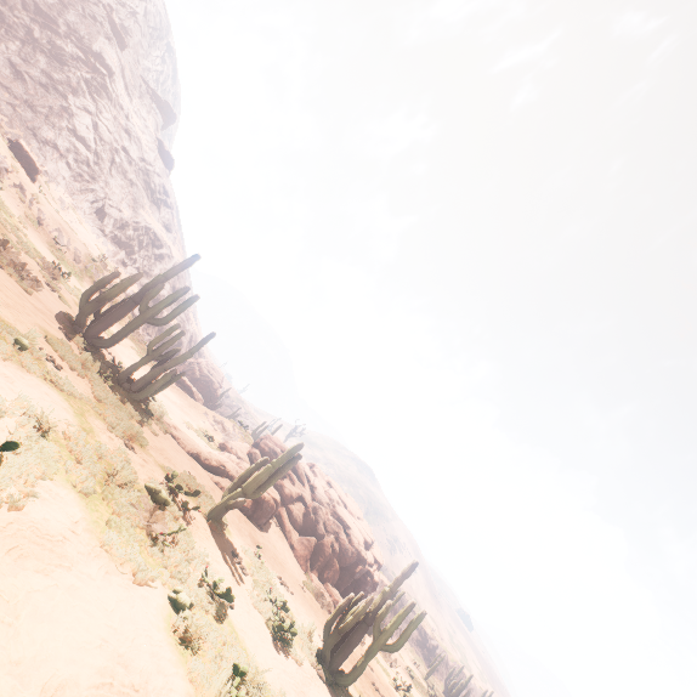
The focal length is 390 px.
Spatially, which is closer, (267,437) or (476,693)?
(267,437)

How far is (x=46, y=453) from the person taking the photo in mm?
5677

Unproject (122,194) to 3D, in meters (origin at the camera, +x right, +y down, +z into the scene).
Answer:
(-25.26, -16.99, 42.23)

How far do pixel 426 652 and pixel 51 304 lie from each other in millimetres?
65349

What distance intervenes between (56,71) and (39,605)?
165ft

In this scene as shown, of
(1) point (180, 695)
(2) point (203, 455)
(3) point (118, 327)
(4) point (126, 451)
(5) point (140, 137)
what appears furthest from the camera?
(5) point (140, 137)

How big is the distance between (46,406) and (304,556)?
1728cm

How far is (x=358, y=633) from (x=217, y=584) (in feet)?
18.1

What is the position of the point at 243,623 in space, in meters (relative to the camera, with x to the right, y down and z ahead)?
(-2.24, 5.80, 8.03)

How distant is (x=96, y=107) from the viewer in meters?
40.3

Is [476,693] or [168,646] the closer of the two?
[168,646]

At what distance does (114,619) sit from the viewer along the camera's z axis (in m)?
4.49

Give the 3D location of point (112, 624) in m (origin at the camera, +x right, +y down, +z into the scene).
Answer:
(-2.75, 3.20, 4.35)

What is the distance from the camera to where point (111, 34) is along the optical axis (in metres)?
46.5

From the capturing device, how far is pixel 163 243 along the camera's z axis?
46449 mm

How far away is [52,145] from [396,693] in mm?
47583

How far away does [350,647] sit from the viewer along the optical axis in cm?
1097

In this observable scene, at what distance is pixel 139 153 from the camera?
154 ft

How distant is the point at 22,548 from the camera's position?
4.01 m

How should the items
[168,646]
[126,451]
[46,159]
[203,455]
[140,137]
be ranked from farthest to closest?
[140,137]
[46,159]
[203,455]
[126,451]
[168,646]

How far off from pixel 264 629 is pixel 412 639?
197ft

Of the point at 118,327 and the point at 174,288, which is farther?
the point at 174,288

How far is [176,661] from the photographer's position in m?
4.96
